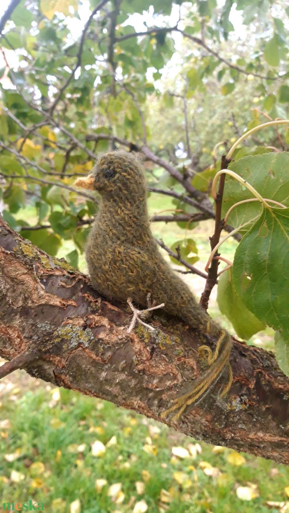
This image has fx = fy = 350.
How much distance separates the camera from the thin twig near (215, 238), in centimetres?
Approx. 18.3 centimetres
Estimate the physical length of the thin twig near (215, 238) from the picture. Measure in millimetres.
Approx. 85 millimetres
